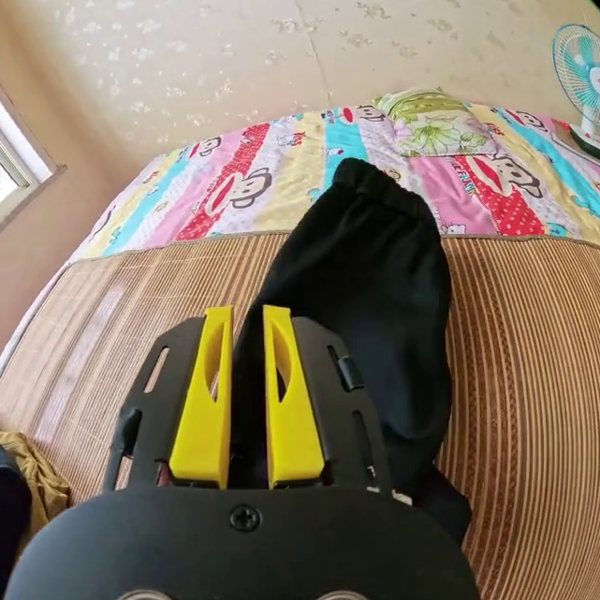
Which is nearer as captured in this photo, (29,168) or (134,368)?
(134,368)

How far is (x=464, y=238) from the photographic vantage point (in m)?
0.37

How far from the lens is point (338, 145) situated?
2.069 feet

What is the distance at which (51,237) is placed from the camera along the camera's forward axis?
84.8cm

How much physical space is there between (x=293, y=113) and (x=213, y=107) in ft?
1.06

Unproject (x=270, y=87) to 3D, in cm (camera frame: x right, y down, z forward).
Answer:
(-6.5, -77.9, 78.9)

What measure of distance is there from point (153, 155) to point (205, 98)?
41.6cm

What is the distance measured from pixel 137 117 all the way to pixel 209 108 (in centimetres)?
37.3

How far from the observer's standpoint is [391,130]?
0.64 meters

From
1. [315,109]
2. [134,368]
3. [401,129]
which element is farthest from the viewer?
[315,109]

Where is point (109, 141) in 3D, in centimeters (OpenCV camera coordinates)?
(-91.3, -84.1, 96.5)

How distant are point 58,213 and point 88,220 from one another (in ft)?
0.57

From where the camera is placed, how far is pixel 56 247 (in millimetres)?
879

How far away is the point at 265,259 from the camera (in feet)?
1.37

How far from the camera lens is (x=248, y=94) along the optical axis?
2.670 ft

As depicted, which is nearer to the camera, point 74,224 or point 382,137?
point 382,137

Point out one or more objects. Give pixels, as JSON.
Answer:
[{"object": "pants", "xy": [367, 298]}, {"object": "fan", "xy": [591, 82]}, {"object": "colourful cartoon sheet", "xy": [263, 177]}, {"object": "striped mat", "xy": [563, 382]}]

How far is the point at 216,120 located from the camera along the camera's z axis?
0.90 m
